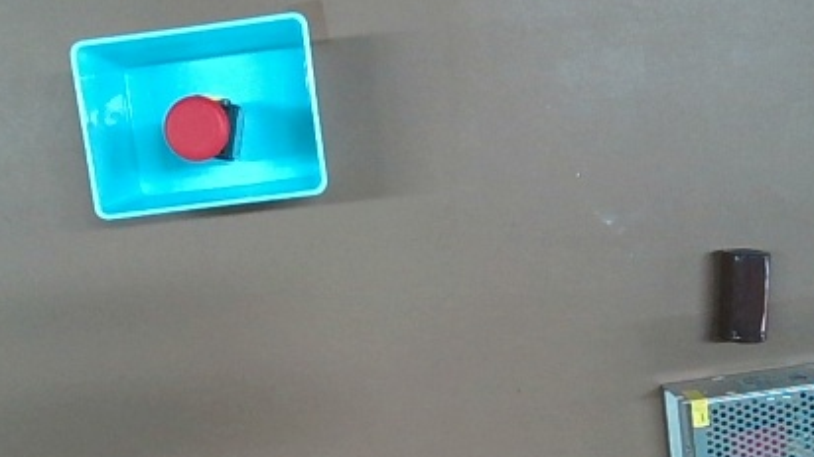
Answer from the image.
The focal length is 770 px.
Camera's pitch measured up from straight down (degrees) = 6 deg
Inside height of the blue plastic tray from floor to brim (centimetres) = 7.1 cm
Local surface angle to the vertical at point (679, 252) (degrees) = 90 deg
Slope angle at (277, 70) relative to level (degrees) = 4 deg
